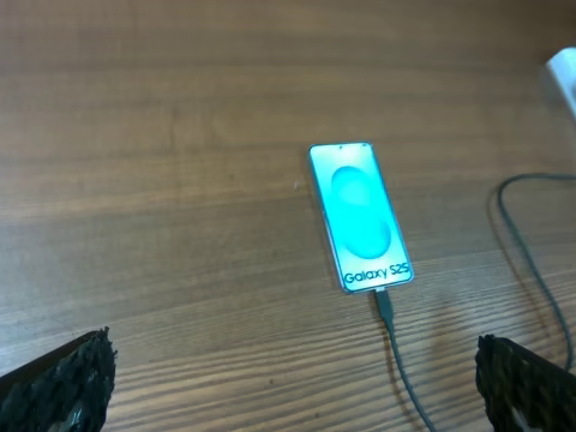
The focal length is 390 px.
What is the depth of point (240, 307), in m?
0.310
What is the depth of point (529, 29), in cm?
58.6
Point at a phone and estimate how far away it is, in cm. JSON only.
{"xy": [372, 263], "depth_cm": 34.8}
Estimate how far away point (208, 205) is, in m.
0.336
